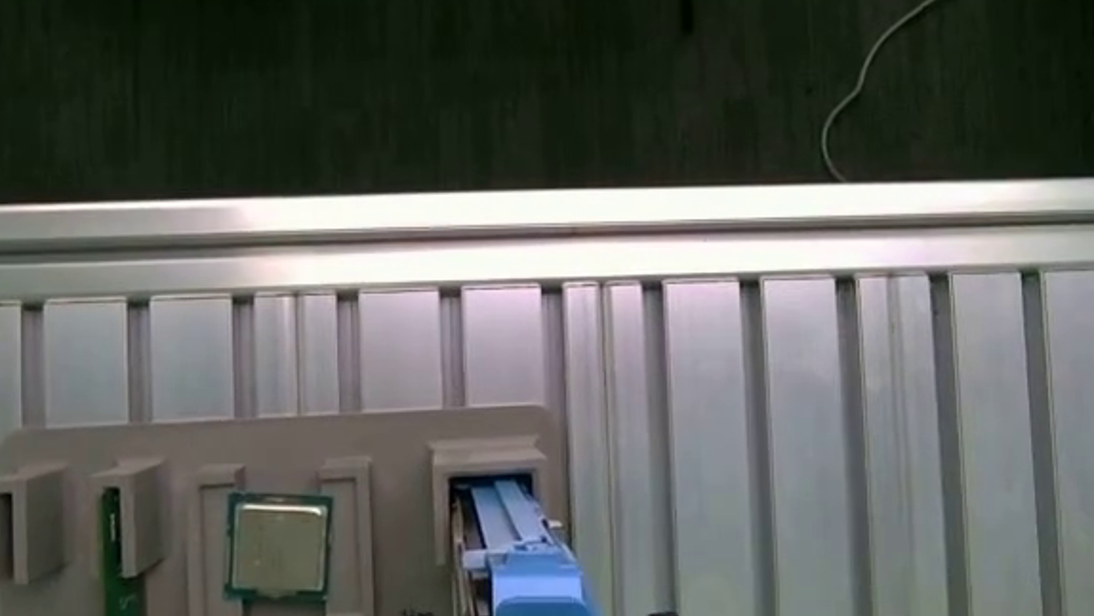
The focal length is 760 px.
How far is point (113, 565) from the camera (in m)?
0.250
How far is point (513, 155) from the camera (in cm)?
112.3
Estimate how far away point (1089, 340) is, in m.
0.305
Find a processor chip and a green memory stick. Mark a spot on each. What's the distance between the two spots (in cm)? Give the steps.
Processor chip: at (277, 531), depth ≈ 26.3 cm
Green memory stick: at (121, 592), depth ≈ 25.4 cm
Gap in the image plane ≈ 5.4 cm
Depth gap = 26.3 - 25.4 = 0.9 cm
Straight-line distance = sqrt(gap in the image plane^2 + depth gap^2) = sqrt(5.4^2 + 0.9^2) = 5.5 cm
